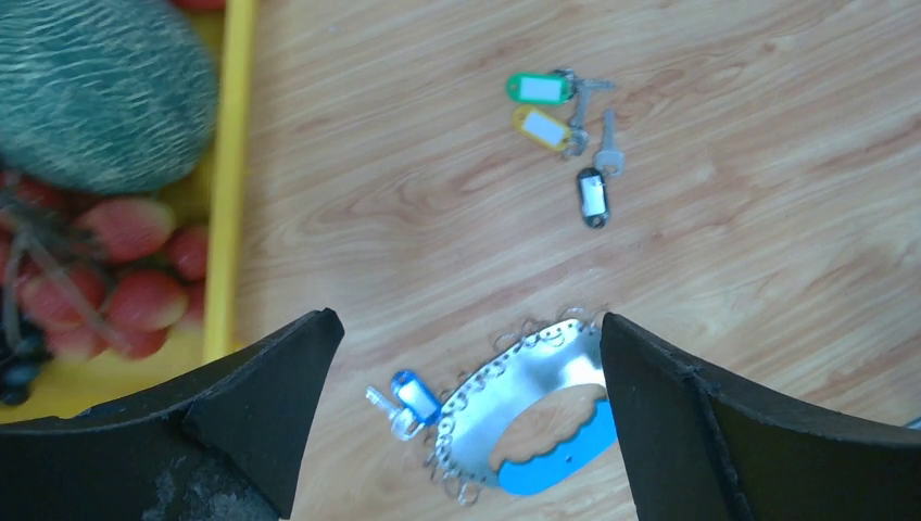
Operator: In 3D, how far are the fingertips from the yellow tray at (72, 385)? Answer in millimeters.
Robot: About 338 millimetres straight-line.
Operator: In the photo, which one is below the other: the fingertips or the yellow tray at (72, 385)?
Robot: The yellow tray at (72, 385) appears below the fingertips in the photo.
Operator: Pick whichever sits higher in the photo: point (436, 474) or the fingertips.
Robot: The fingertips are higher in the photo.
